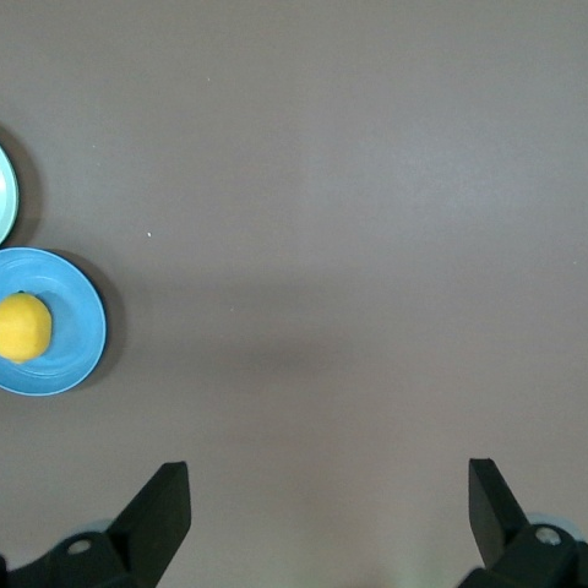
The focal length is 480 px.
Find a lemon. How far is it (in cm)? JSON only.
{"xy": [21, 327], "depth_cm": 57.9}
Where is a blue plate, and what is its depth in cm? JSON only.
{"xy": [79, 333], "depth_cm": 63.0}
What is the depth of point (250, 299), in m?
0.631
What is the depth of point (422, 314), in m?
0.632
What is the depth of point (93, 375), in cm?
65.1
